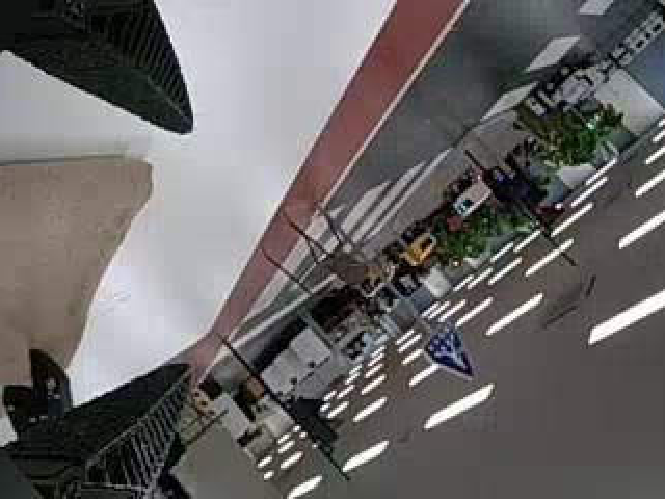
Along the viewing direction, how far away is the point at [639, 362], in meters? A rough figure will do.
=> 3.4
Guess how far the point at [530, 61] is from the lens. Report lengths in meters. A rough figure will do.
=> 5.4
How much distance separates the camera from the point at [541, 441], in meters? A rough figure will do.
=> 3.6
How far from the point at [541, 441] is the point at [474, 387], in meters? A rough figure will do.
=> 2.0
